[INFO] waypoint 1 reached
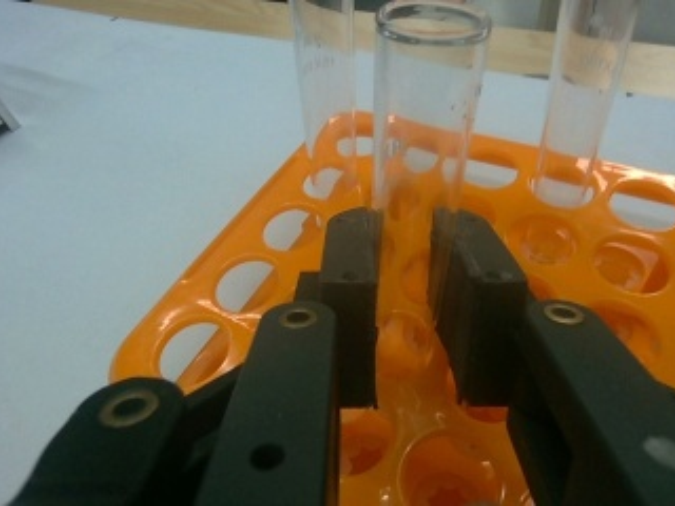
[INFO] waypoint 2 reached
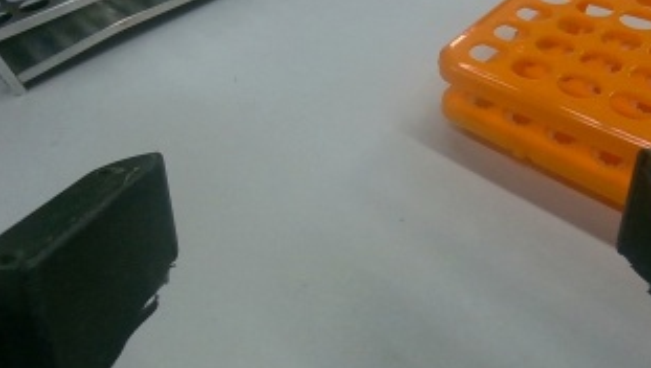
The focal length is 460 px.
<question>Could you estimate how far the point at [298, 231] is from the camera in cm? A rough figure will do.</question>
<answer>21</answer>
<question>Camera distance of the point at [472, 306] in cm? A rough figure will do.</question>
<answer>18</answer>
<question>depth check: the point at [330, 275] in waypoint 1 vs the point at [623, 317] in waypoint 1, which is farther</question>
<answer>point at [623, 317] in waypoint 1</answer>
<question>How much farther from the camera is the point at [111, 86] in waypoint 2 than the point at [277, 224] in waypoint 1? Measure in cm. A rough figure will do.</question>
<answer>16</answer>
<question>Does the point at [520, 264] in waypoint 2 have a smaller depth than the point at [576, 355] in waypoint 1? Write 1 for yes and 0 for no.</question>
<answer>0</answer>
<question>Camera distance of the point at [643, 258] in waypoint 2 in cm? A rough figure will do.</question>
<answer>8</answer>
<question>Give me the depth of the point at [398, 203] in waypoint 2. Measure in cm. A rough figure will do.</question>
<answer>21</answer>
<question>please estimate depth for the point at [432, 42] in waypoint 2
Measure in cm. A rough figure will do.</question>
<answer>30</answer>
